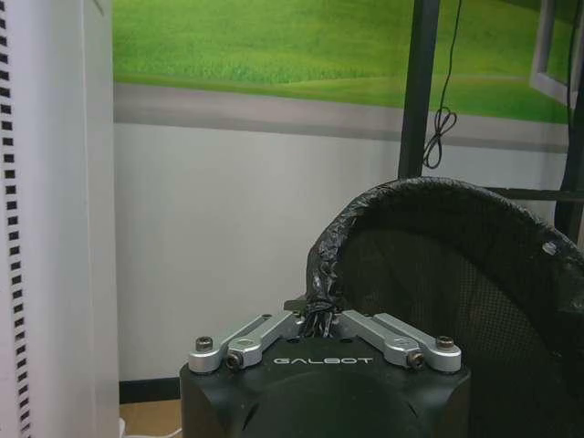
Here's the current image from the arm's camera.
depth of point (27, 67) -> around 30.7 centimeters
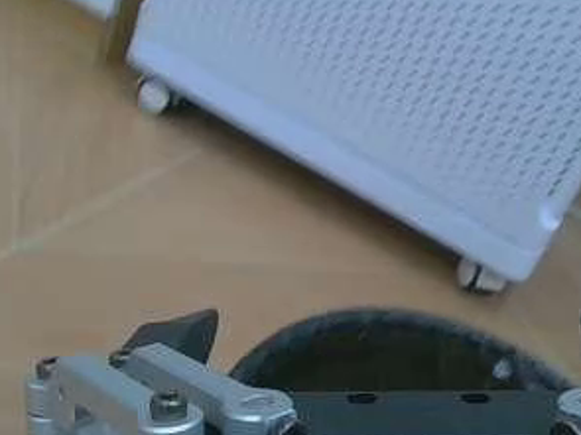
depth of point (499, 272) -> around 86.1 centimeters
